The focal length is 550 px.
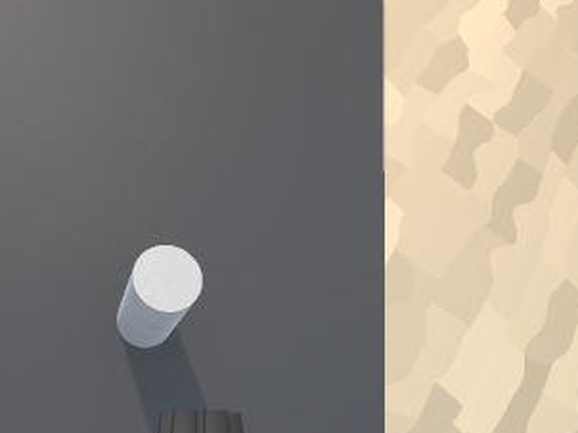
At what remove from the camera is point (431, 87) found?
0.329 meters

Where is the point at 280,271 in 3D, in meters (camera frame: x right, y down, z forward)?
(-0.005, 0.025, 0.241)

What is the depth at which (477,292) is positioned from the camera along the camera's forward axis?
0.914ft

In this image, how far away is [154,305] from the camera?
161 mm

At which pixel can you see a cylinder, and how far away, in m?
(157,296), 0.163 m

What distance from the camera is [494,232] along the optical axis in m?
0.299

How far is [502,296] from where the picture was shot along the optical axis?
0.929ft

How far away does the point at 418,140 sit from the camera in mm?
307

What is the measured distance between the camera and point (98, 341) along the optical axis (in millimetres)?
198

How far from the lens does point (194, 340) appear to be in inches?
8.37
